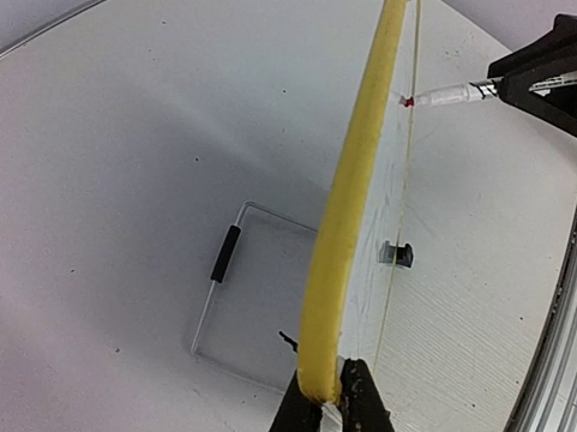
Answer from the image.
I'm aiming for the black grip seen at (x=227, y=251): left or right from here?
Hmm, left.
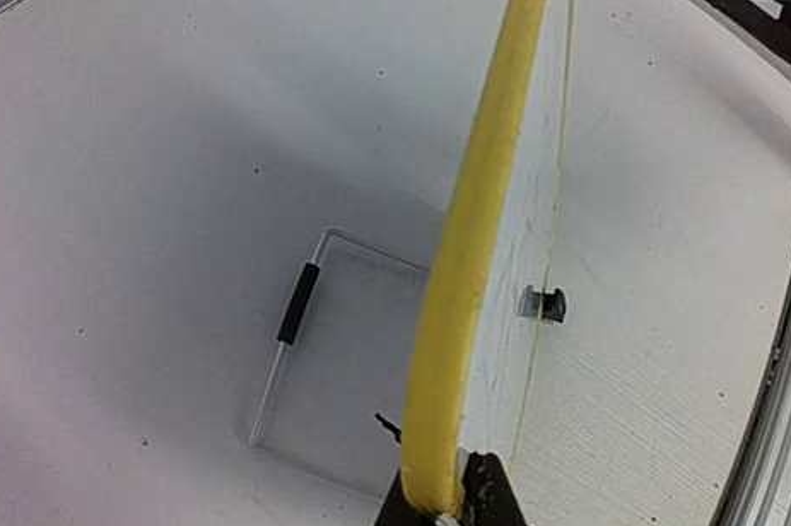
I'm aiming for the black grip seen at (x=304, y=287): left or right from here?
Hmm, left.
